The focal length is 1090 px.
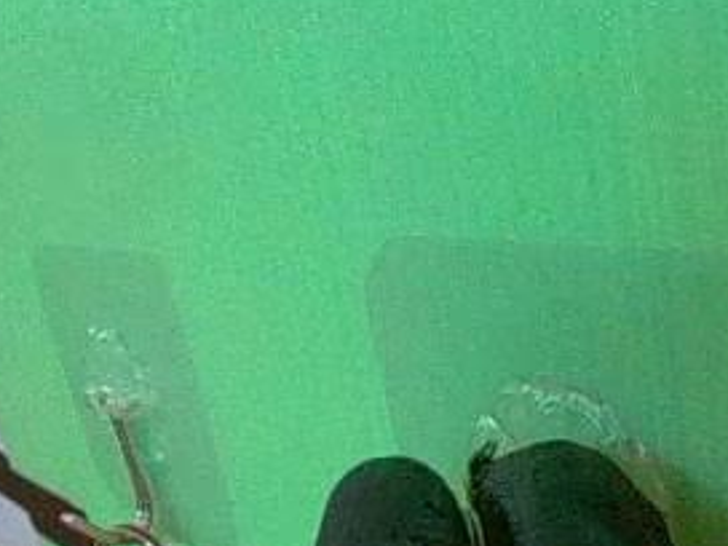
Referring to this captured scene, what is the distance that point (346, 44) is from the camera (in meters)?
0.116

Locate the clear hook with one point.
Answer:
[560,426]

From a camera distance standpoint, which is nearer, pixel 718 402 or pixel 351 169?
pixel 718 402

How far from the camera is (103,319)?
0.190 m

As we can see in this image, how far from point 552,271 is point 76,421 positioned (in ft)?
0.468

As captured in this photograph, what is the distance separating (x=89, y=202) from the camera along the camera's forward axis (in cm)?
17.8

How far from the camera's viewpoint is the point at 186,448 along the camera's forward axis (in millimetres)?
179

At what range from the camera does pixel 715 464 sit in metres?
0.092

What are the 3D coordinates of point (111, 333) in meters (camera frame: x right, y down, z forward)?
(-0.044, 0.011, 0.189)

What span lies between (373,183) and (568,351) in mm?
30

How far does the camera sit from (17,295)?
0.220 meters

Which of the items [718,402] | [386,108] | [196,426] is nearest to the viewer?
[718,402]

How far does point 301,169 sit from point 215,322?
0.037 meters

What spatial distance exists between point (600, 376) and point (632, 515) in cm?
1.5

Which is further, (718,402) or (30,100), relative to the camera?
(30,100)

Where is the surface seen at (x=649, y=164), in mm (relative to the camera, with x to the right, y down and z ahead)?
(23, -9, 90)

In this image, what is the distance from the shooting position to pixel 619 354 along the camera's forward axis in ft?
0.320

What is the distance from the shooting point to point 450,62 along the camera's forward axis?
104mm
